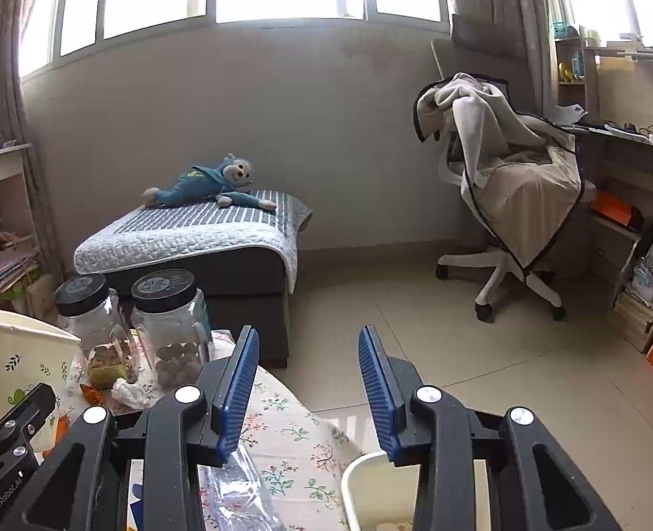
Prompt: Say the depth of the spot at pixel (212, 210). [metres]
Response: 0.824 metres.

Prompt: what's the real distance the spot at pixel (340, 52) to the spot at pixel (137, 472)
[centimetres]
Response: 136.9 centimetres.

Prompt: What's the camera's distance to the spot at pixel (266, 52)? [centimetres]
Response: 100.2 centimetres.

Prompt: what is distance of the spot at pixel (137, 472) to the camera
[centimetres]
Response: 27.7 centimetres.

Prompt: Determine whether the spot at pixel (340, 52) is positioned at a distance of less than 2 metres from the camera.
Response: Yep.

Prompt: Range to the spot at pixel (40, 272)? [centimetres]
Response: 96.9 centimetres.

